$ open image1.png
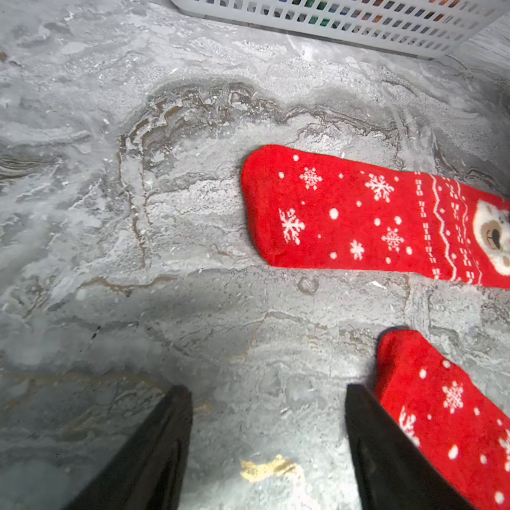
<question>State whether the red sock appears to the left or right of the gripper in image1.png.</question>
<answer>right</answer>
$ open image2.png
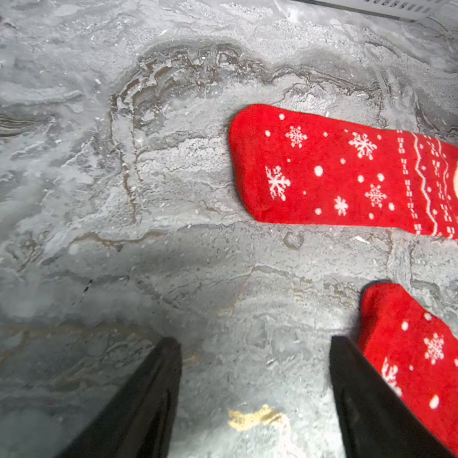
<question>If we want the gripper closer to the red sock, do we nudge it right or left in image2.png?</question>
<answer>right</answer>
